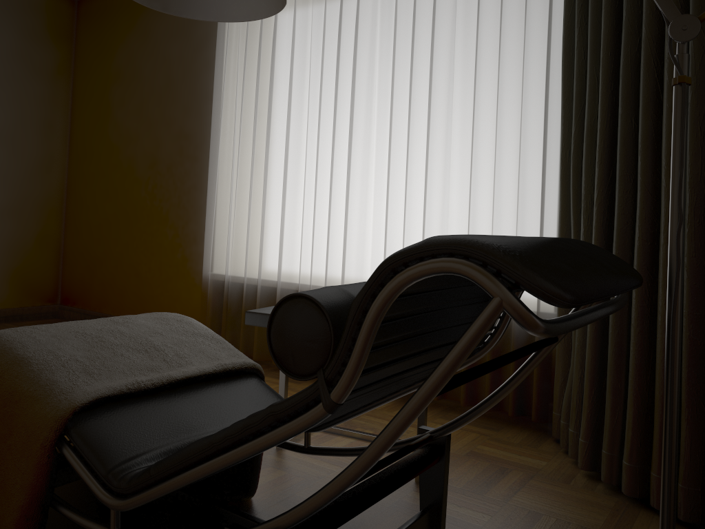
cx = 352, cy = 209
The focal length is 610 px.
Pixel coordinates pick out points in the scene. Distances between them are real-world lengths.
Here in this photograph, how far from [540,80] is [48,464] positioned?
222cm

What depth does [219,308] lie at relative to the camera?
3.60m

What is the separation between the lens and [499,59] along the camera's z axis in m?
2.64

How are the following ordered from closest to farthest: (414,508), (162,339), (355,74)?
(162,339), (414,508), (355,74)

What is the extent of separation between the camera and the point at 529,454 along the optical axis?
222 centimetres

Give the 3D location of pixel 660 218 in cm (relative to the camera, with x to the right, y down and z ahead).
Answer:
(95, 3, 187)

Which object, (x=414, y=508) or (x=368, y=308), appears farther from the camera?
(x=414, y=508)

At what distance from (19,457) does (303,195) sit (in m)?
2.18

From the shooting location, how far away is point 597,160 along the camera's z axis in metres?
2.09

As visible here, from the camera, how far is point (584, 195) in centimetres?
217

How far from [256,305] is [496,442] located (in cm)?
154

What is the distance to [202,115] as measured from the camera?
3.87m

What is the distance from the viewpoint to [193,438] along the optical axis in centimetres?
131

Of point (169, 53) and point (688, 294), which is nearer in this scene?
point (688, 294)

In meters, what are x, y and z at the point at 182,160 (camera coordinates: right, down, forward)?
(-1.11, -0.32, 3.96)

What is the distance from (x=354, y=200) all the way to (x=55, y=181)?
9.15 ft

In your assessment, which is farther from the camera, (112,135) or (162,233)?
(112,135)

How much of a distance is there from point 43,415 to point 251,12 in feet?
4.01

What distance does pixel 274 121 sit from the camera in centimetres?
339

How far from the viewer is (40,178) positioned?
455cm

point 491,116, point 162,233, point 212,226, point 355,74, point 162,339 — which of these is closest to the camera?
point 162,339

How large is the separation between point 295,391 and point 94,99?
2884mm

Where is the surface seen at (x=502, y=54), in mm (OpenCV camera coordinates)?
(650, -676, 2641)
